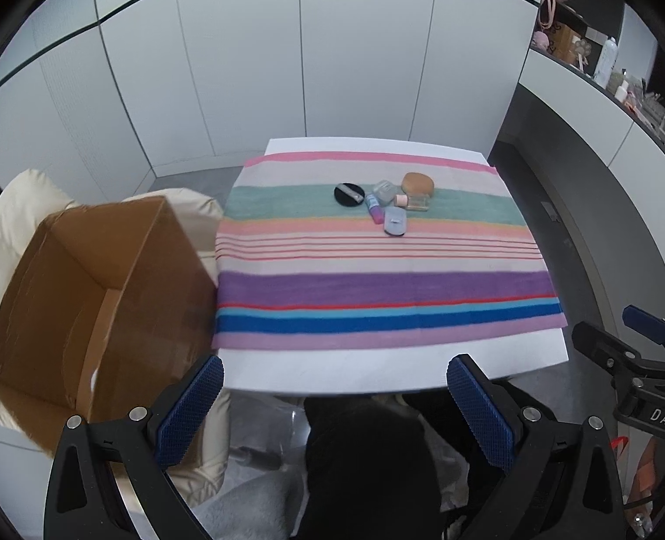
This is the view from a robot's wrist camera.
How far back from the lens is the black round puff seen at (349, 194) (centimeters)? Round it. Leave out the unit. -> 45
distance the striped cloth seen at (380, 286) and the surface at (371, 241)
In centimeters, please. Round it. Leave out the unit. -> 8
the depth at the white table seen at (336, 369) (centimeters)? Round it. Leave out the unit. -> 31
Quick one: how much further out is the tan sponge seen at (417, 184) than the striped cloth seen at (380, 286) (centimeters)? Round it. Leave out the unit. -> 10
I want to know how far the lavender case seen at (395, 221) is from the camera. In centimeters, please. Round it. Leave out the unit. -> 42
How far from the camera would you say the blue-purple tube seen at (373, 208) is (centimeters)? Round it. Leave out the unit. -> 43
